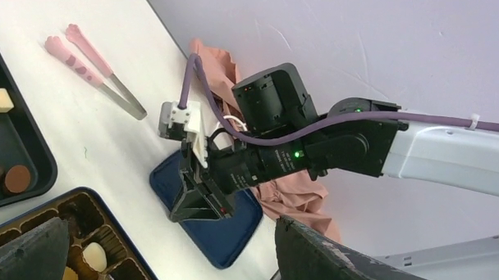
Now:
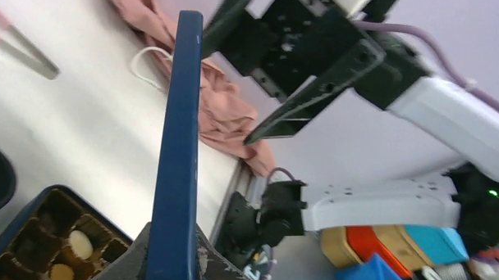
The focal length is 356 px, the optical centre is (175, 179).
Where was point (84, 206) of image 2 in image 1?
[106, 216]
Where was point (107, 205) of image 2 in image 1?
[139, 235]
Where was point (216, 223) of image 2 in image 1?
out of view
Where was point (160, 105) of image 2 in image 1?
hidden
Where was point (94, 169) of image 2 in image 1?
[136, 199]
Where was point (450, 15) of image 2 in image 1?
out of view
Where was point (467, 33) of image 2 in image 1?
out of view
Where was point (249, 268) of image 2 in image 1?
out of view
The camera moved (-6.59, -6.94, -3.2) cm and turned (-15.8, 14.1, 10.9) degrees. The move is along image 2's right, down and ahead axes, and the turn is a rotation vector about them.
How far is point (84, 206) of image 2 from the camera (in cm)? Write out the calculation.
Match in image 1: (106, 216)
Lens distortion: small
With the camera's turn undone = (106, 216) rotated by (15.8, -14.1, -10.9) degrees = (7, 139)
Shift in x = 7 - 84 = -77 px
Pixels from centre = 7 - 175 = -168 px
Depth = (focal length × move right - pixels from centre × move ahead) / shift = (356 × (-6.59) - (-168) × (-3.2)) / (-77) = (-2346.04 - 537.6) / (-77) = -2883.64 / (-77) = 37.4 cm
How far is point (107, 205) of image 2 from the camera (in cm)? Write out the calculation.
Match in image 1: (139, 235)
Lens distortion: small
With the camera's turn undone = (139, 235) rotated by (15.8, -14.1, -10.9) degrees = (49, 151)
Shift in x = 49 - 107 = -58 px
Pixels from centre = 49 - 175 = -126 px
Depth = (focal length × move right - pixels from centre × move ahead) / shift = (356 × (-6.59) - (-126) × (-3.2)) / (-58) = (-2346.04 - 403.2) / (-58) = -2749.24 / (-58) = 47.4 cm
